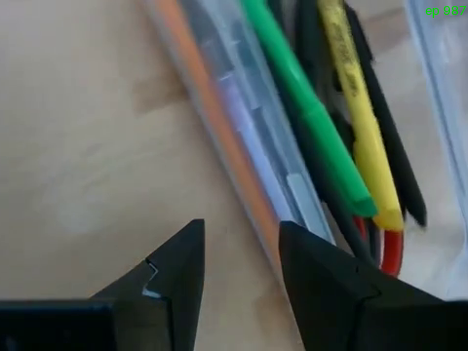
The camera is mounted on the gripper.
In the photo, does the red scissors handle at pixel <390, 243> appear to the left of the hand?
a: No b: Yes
a: No
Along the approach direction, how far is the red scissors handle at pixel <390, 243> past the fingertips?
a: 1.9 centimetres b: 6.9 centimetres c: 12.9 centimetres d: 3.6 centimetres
d: 3.6 centimetres
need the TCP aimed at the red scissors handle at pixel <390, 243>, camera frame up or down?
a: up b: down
b: down
